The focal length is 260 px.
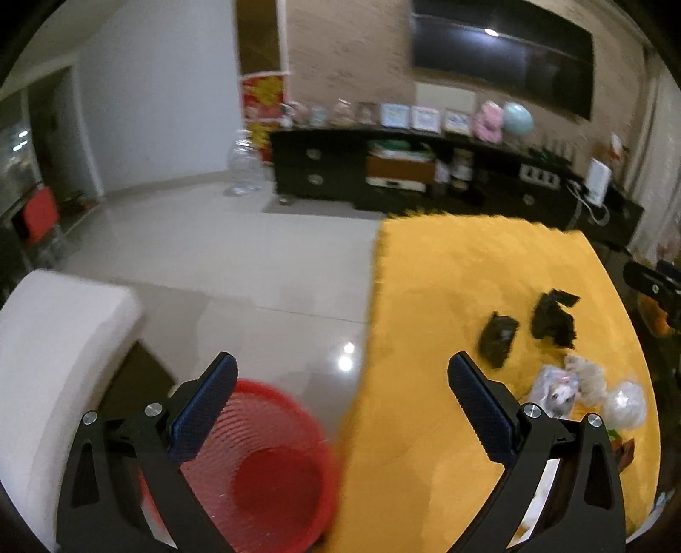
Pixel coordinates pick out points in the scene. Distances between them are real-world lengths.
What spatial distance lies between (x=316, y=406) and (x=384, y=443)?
456 millimetres

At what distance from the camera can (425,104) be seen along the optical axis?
124.4cm

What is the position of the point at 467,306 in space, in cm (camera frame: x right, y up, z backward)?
(17.7, -3.3, -33.8)

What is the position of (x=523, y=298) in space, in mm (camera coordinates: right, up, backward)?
(288, -25, -344)

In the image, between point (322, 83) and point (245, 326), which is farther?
point (322, 83)

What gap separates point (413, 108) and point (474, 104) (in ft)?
1.702

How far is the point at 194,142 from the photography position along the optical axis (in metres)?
1.683

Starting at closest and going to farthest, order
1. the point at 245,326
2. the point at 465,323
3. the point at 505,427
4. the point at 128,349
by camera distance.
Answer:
the point at 505,427, the point at 465,323, the point at 128,349, the point at 245,326

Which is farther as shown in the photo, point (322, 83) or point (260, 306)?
point (322, 83)

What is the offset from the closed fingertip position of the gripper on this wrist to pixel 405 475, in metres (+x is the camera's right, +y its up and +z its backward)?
(0.059, -0.141, -0.058)

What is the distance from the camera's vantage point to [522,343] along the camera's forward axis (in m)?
0.285

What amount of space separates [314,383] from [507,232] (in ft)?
2.016

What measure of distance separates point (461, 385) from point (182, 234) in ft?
5.206

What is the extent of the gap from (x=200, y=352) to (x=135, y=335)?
40.9 cm

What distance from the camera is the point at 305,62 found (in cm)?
119.1

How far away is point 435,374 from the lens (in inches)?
10.52

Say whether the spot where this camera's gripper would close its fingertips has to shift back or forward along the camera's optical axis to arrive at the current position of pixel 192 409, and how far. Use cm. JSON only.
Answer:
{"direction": "back", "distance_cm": 6.3}

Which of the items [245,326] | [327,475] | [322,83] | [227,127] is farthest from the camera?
[227,127]

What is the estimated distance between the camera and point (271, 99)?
1.367 m

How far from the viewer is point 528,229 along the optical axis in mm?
503

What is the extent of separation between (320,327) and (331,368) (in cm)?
15.0

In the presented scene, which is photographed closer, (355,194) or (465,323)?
(465,323)

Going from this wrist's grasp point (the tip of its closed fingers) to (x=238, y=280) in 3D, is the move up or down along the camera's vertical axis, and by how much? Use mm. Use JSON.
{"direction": "up", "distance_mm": 47}

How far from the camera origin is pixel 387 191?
1288mm

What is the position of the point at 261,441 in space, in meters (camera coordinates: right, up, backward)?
(-0.108, -0.214, -0.298)

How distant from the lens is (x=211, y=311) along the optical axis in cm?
87.7

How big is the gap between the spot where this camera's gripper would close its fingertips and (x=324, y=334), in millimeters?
683
